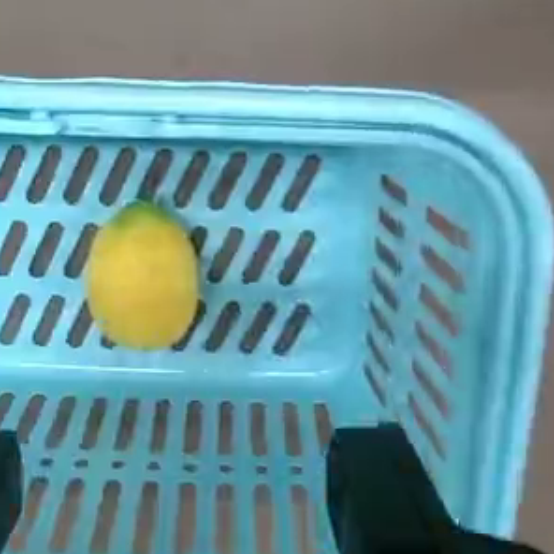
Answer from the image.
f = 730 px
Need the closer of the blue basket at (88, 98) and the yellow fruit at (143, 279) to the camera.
The blue basket
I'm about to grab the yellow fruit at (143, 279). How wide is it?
6.7 cm
